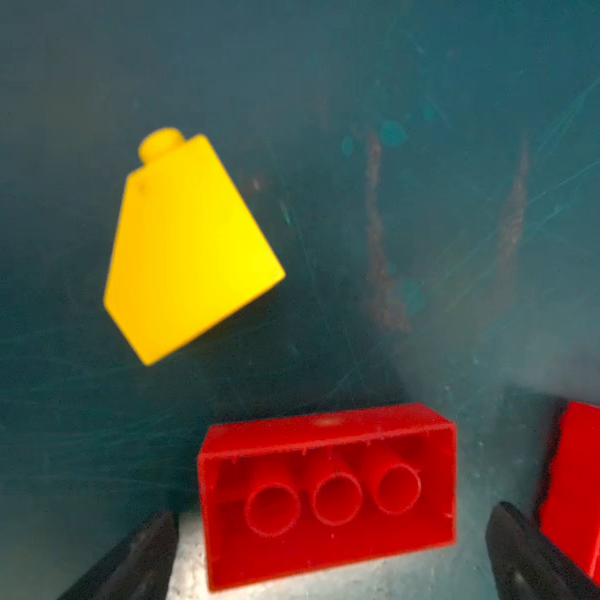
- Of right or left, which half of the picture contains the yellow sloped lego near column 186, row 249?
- left
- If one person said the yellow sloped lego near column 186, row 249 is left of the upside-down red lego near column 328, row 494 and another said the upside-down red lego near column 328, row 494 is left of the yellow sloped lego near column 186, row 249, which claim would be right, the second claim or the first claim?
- the first claim
